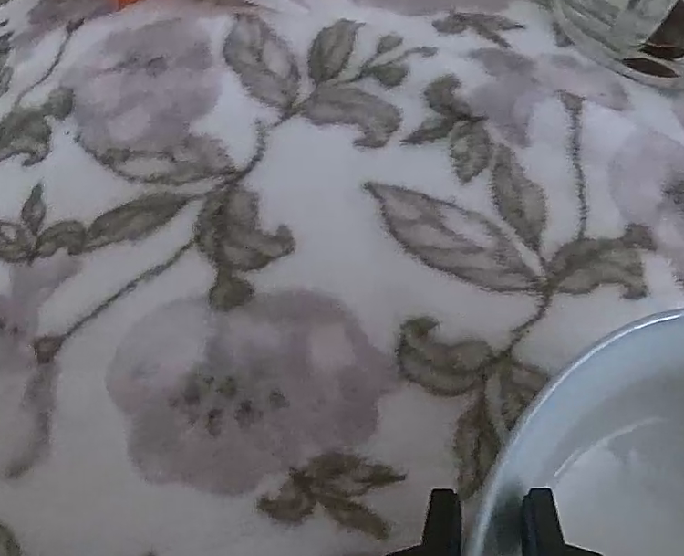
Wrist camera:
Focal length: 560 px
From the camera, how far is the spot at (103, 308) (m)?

0.155

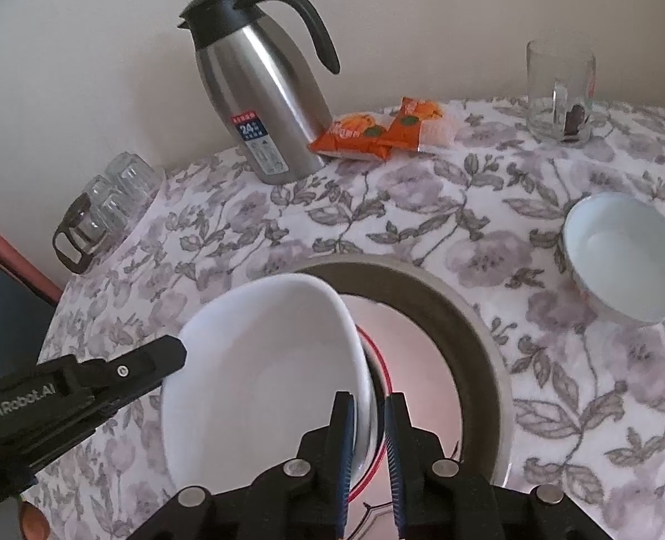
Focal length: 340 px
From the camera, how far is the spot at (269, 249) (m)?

0.374

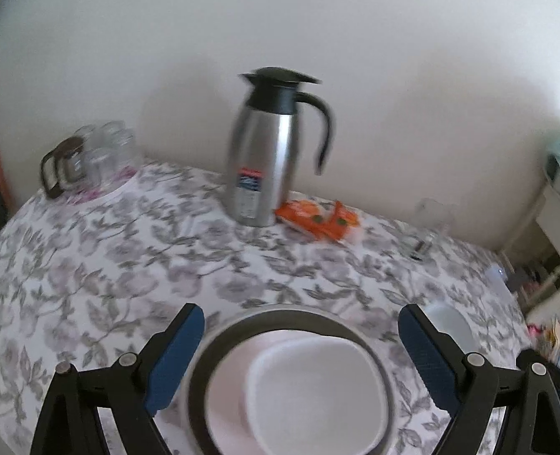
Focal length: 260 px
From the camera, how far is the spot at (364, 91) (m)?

0.444

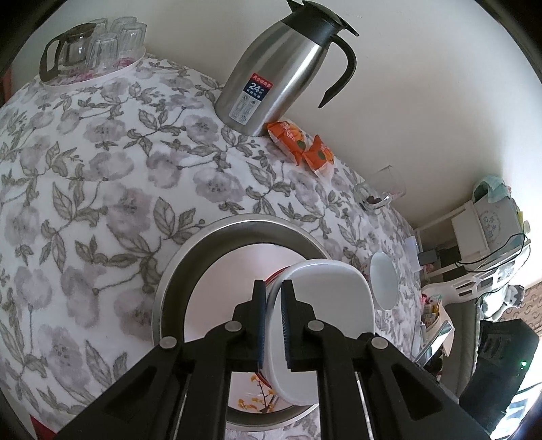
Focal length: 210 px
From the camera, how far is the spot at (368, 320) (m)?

0.162

